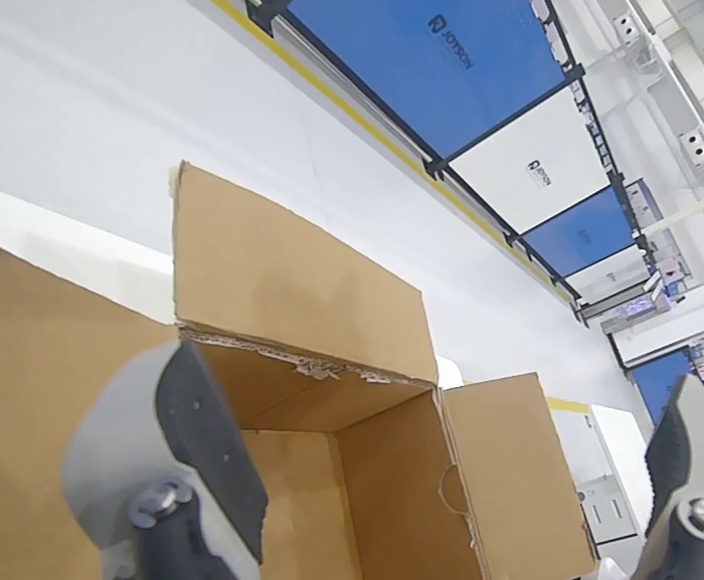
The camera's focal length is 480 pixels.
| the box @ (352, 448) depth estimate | 56 cm. |
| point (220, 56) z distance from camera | 202 cm. |
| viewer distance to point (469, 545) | 43 cm. |
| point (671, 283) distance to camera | 525 cm. |
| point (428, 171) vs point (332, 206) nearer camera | Point (332, 206). |
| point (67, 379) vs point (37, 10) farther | Point (37, 10). |
